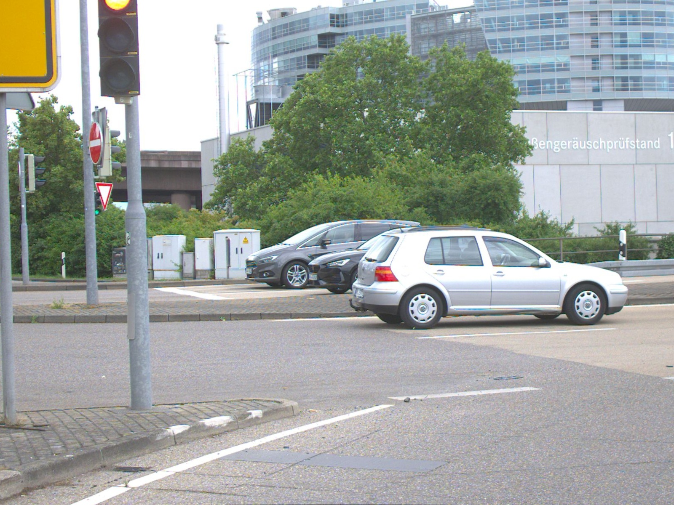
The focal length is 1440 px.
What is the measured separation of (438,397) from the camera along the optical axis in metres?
13.2

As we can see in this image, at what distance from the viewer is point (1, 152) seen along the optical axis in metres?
63.2

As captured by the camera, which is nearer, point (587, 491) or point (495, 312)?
point (587, 491)

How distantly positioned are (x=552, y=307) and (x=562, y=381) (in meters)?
7.29

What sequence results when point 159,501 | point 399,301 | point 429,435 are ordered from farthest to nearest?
1. point 399,301
2. point 429,435
3. point 159,501

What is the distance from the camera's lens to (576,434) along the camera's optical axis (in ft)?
34.9

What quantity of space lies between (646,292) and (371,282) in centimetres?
947

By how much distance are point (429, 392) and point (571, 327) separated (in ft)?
26.3

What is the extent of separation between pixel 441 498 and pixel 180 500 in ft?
4.72

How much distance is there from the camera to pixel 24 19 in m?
10.2

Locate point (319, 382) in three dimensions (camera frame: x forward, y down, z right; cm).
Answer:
(1452, 130, -18)

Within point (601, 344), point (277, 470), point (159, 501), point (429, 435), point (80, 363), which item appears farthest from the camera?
point (601, 344)

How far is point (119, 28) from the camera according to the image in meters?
10.8

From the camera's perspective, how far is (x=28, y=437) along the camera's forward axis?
9.78 metres

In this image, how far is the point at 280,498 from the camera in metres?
7.97

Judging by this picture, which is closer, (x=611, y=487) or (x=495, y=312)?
(x=611, y=487)

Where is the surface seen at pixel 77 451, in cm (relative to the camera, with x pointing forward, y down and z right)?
(890, 122, -160)

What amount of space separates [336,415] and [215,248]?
130 feet

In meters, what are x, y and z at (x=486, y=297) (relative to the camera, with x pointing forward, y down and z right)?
(20.93, 0.65, 2.16)

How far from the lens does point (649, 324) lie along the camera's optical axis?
71.9ft

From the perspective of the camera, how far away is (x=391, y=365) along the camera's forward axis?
16.0m

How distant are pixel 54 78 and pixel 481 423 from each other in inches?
166

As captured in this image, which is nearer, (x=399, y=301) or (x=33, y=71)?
(x=33, y=71)
